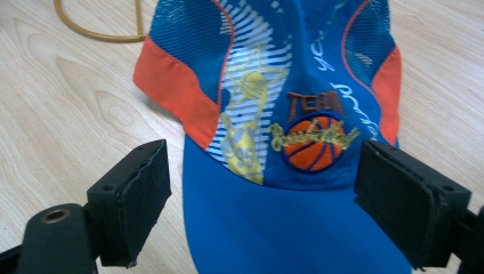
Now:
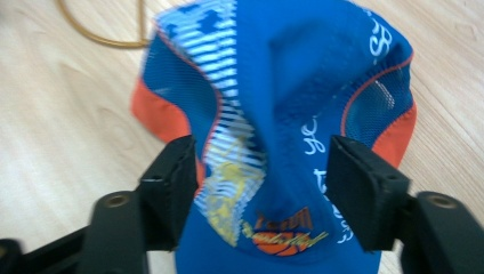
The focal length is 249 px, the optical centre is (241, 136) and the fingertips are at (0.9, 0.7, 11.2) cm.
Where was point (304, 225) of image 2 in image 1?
[336, 109]
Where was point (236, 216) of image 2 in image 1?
[261, 135]
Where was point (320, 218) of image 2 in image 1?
[349, 111]
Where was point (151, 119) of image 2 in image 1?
[156, 83]
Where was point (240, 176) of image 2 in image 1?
[262, 84]
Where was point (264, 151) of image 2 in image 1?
[287, 43]
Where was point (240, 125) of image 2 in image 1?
[257, 37]
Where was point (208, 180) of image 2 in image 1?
[226, 111]
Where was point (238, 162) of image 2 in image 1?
[259, 67]
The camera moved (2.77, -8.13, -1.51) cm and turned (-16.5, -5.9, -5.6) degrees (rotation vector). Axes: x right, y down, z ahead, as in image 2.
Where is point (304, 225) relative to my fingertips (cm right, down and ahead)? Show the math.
Same point in image 1: (336, 109)
Lens distortion: small
Without the rotation = (336, 109) rotated by (16.5, 5.9, 5.6) degrees = (382, 41)
Parallax in y = 41 - 225 = -184 px
Pixels from centre = 41 - 136 = -95 px
Depth = (focal length × move down - pixels from centre × move ahead) / parallax = (249 × (-8.13) - (-95) × (-1.51)) / (-184) = (-2024.37 - 143.45) / (-184) = -2167.82 / (-184) = 11.8 cm
Right of the camera = (x - centre x) × depth / focal length = (304 - 241) × 11.8 / 249 = 3.0 cm
Down from the camera = (y - centre y) × depth / focal length = (225 - 136) × 11.8 / 249 = 4.2 cm
Offset = (right, down, depth) - fingertips = (3.0, 4.2, 11.8) - (0.9, 0.7, 11.2) = (2.1, 3.5, 0.6) cm
If I closed now, would that point be between the fingertips? no
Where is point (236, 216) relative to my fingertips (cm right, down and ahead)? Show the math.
Same point in image 1: (261, 135)
Lens distortion: small
Without the rotation = (261, 135) rotated by (16.5, 5.9, 5.6) degrees = (292, 64)
Parallax in y = 64 - 216 = -152 px
Pixels from centre = 64 - 136 = -72 px
Depth = (focal length × move down - pixels from centre × move ahead) / parallax = (249 × (-8.13) - (-72) × (-1.51)) / (-152) = (-2024.37 - 108.72) / (-152) = -2133.09 / (-152) = 14.0 cm
Right of the camera = (x - centre x) × depth / focal length = (236 - 241) × 14.0 / 249 = -0.3 cm
Down from the camera = (y - centre y) × depth / focal length = (216 - 136) × 14.0 / 249 = 4.5 cm
Offset = (right, down, depth) - fingertips = (-0.3, 4.5, 14.0) - (0.9, 0.7, 11.2) = (-1.2, 3.8, 2.8) cm
If I closed now, would that point be between the fingertips? no
